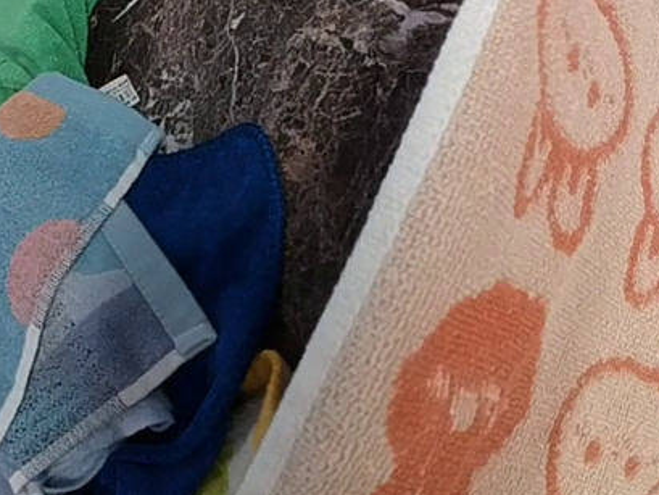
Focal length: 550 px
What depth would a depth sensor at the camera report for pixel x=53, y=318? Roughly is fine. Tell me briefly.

8 inches from the camera.

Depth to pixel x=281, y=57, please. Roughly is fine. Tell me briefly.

Maybe 9 inches.

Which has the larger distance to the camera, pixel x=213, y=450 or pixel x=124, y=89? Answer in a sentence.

Pixel x=124, y=89 is further away.

